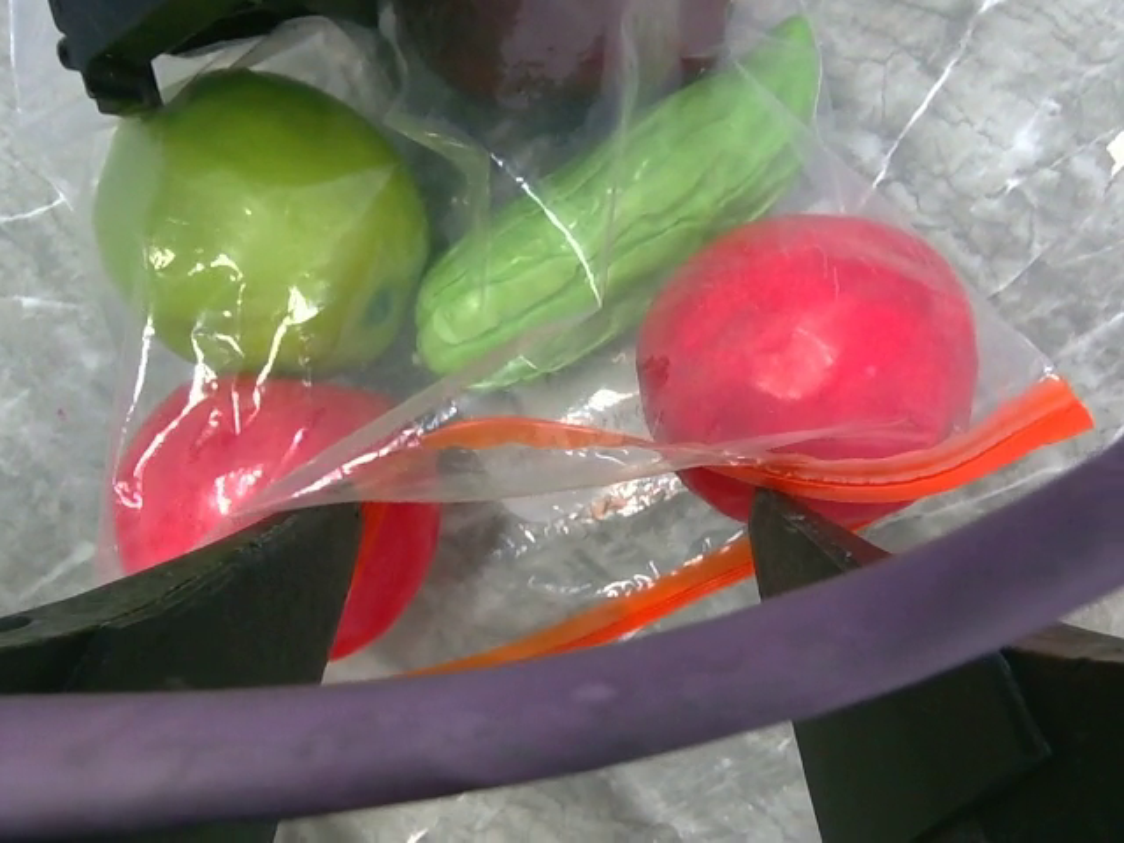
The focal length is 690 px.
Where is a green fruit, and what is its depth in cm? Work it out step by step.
Position in the image: (264, 229)
Edges: (103, 176), (417, 277)
Apparent size = sqrt((417 - 103)^2 + (277 - 176)^2) = 330 px
Physical size ≈ 7.7 cm
Distance from the camera = focal length * physical size / apparent size = 690 * 7.7 / 330 = 16.1 cm
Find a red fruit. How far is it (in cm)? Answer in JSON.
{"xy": [778, 315], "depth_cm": 15.3}
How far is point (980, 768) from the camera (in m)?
0.06
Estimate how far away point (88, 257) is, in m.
0.24
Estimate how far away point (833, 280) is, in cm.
15.4
